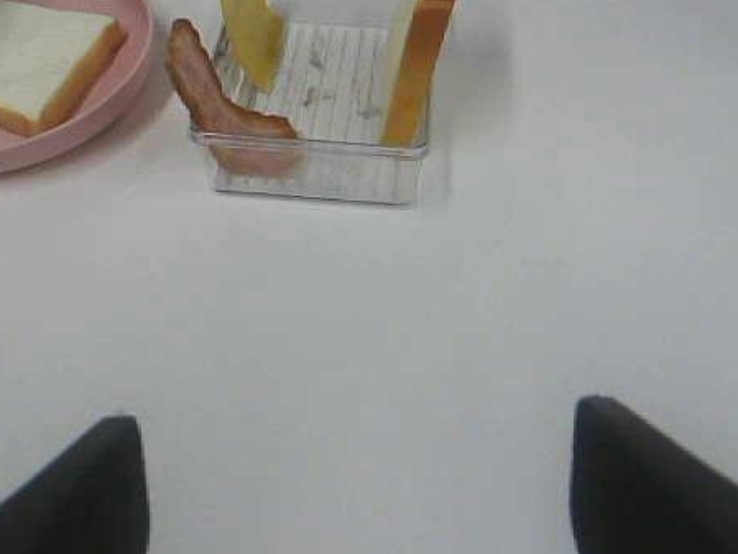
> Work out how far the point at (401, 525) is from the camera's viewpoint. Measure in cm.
Depth: 35.6 centimeters.
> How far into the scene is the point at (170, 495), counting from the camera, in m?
0.362 meters from the camera.
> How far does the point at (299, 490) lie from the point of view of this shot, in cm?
Depth: 36.5 centimeters.
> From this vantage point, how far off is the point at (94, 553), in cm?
Close to 9.7 centimeters.
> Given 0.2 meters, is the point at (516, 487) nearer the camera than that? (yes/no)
No.
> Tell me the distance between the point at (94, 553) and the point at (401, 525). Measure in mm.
Around 273 millimeters, point to point.
